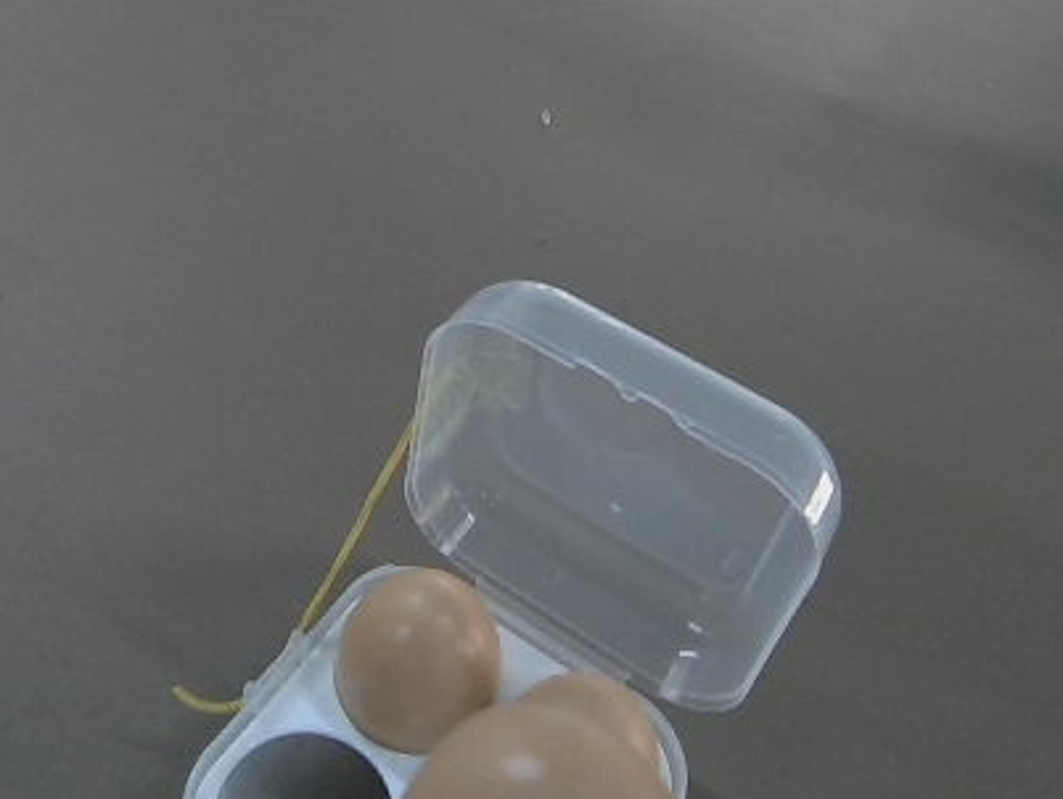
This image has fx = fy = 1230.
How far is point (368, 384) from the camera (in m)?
0.446
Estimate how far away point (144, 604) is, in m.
0.360
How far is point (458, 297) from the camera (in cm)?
49.3
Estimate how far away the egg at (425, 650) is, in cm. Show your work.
Physical size: about 4.3 cm
Opposite edges: (344, 711), (484, 606)
Apparent size = sqrt((484 - 344)^2 + (711 - 606)^2) = 175 px
Depth = focal length * physical size / apparent size = 1230 * 4.3 / 175 = 30.2 cm
